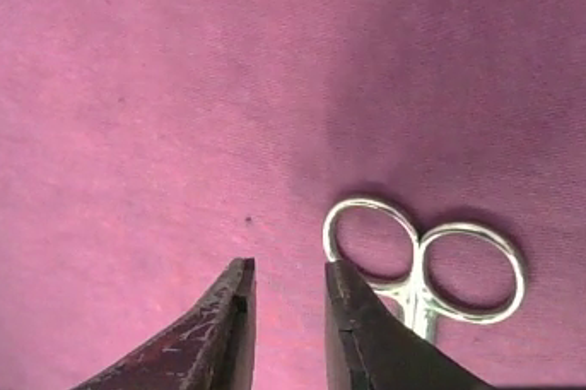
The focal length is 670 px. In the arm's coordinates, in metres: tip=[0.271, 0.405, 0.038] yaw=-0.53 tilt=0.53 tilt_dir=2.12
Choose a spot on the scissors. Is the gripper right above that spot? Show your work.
Scissors: pixel (414, 293)
Going straight down, the gripper lands at: (328, 223)
Gap right in the image ≈ 0.023 m
Gap up in the image ≈ -0.014 m
Image right, in the arm's axes = (cos(yaw), sin(yaw)) = (cos(-0.53), sin(-0.53)) = (0.863, -0.506)
Image up, in the arm's axes = (-sin(yaw), cos(yaw)) = (0.506, 0.863)
Move = gap right * image right + gap up * image up = 0.023 * (0.863, -0.506) + (-0.014) * (0.506, 0.863) = (0.013, -0.024) m
Goal = tip + move = (0.271, 0.405) + (0.013, -0.024) = (0.284, 0.381) m
Distance to move = sqrt(0.013^2 + (-0.024)^2) = 0.027 m
Lined up (within 0.02 m)? 0.027 >= 0.02, so no
